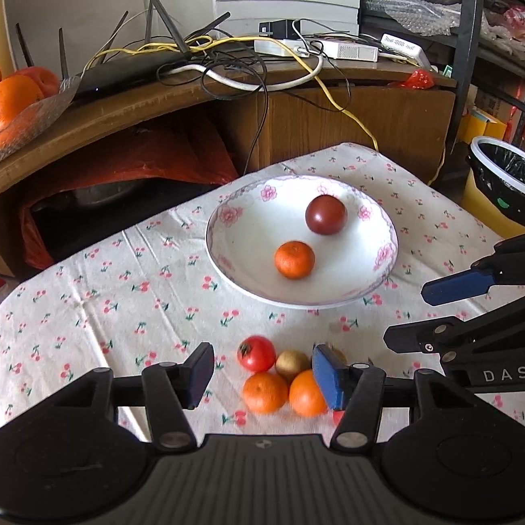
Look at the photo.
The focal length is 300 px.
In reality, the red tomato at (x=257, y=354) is 3 cm wide.
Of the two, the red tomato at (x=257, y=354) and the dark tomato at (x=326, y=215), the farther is the dark tomato.
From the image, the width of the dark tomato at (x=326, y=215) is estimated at 4 cm.
